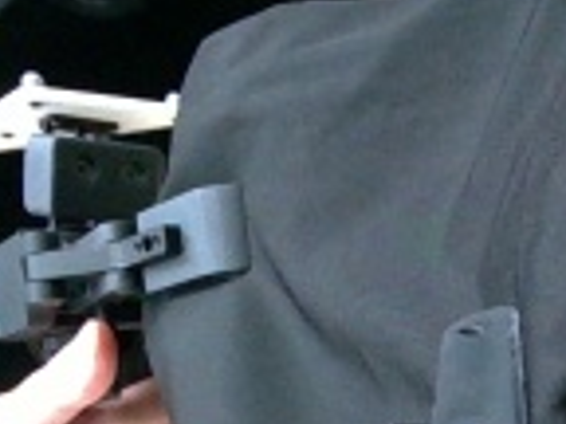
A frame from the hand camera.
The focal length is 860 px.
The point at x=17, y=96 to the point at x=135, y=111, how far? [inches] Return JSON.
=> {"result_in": 1.6}
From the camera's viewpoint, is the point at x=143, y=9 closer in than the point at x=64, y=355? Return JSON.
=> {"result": false}
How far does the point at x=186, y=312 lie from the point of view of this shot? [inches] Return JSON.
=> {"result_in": 9.6}
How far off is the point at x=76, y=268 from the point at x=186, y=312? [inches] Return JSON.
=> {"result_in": 1.8}
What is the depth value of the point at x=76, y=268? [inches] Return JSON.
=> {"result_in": 10.8}
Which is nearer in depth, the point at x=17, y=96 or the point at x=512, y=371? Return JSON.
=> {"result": "point at x=512, y=371"}
